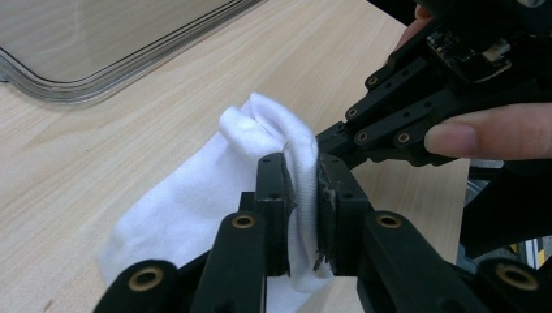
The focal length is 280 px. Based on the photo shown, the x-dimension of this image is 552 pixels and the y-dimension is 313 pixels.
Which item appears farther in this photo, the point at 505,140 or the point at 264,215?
the point at 505,140

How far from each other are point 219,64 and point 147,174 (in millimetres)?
108

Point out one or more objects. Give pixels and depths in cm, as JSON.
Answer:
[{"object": "white sock", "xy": [195, 196], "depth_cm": 16.3}]

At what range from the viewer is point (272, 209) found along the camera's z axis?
0.075 meters

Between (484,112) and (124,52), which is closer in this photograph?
(484,112)

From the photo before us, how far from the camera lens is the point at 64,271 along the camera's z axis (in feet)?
0.428

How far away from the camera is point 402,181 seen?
0.733ft

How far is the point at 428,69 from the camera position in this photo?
140 millimetres

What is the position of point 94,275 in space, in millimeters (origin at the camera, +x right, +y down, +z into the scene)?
(-86, 56, 133)

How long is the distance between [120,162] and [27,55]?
0.094 metres

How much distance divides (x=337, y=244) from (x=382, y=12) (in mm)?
375

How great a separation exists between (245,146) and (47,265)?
10.9 cm

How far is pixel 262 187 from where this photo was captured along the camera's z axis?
0.267 ft

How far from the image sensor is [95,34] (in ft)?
0.659

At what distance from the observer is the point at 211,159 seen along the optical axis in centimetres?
16.8

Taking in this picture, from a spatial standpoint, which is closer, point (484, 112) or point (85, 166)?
point (484, 112)

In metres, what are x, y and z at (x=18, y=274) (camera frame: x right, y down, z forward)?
(-0.115, 0.052, 0.125)

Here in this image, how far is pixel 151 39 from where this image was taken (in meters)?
0.214
